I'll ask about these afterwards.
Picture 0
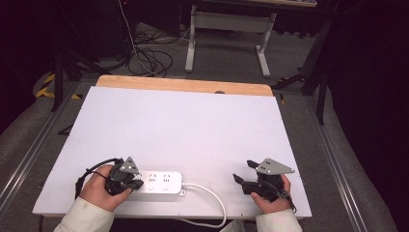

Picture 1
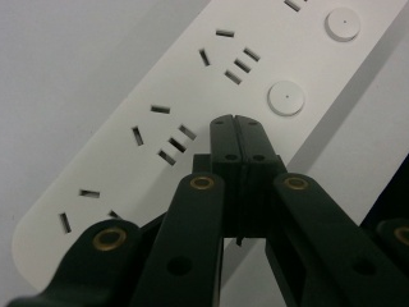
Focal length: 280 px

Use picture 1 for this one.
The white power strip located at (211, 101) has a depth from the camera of 11.4 centimeters.
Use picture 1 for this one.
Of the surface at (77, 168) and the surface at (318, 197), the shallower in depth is the surface at (318, 197).
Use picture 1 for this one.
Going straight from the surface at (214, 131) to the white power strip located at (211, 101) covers 2.3 centimeters.
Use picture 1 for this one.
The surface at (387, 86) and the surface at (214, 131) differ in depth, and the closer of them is the surface at (214, 131).
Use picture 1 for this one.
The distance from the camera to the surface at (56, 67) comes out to 14.9 centimeters.
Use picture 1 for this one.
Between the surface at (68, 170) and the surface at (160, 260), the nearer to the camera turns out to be the surface at (160, 260).
